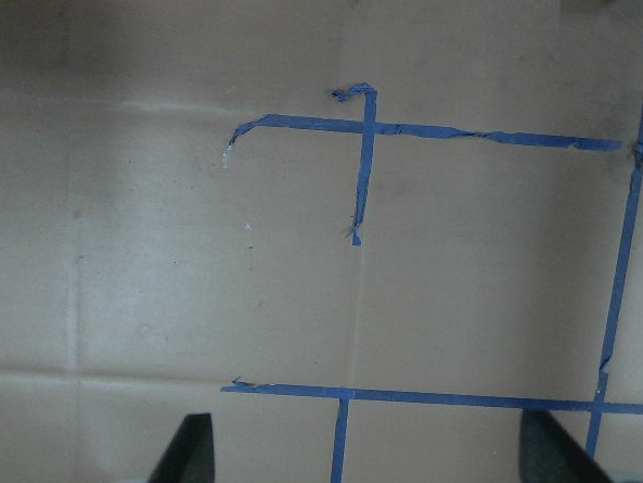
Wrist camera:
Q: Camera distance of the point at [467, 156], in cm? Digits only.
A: 43.0
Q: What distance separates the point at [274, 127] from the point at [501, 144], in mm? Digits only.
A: 193
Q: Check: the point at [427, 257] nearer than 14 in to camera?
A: no
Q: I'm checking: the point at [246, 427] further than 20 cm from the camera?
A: yes
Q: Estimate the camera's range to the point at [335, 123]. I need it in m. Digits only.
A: 0.423
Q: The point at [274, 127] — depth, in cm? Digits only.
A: 42.3
